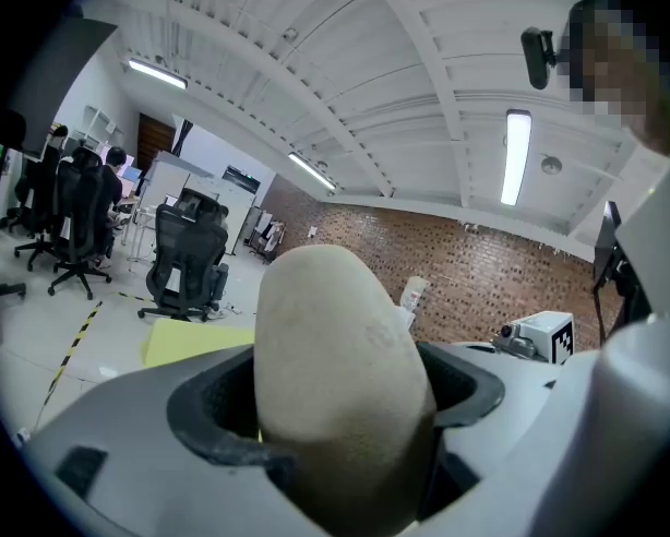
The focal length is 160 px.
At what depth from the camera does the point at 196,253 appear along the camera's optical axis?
922mm

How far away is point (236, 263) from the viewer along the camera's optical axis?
375.6cm

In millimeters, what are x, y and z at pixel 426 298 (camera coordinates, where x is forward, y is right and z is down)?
(2274, 1377, 458)

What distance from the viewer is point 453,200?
2294 mm

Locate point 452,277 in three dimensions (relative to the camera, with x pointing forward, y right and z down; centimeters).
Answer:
(209.0, 171.0, 13.8)

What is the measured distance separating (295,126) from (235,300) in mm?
3062

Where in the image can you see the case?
(335, 385)

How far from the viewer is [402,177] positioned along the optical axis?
2615mm

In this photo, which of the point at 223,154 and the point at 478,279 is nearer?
the point at 478,279

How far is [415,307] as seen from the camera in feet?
7.714

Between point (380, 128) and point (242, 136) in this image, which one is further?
point (242, 136)

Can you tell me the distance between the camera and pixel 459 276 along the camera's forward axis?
6.620 ft

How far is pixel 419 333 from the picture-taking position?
7.241 ft

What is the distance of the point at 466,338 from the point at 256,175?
29.671 ft

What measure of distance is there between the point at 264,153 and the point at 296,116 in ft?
4.647

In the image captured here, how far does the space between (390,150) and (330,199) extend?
2.474 meters

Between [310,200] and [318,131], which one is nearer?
[318,131]

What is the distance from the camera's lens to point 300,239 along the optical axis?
4.776 meters
